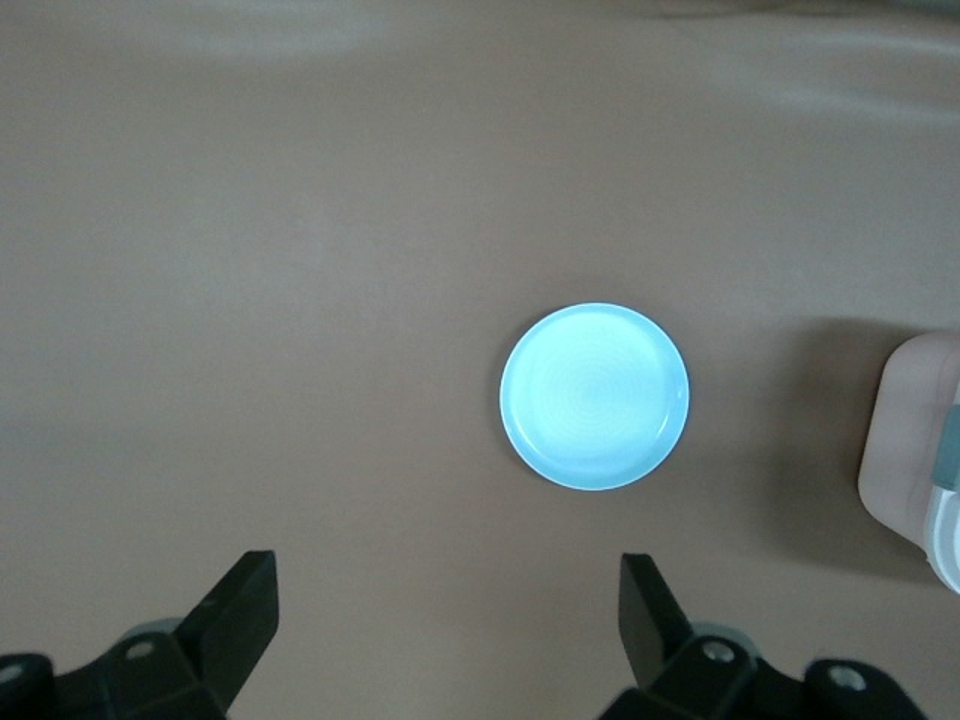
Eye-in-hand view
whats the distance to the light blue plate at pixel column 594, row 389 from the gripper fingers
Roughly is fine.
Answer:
Approximately 44cm
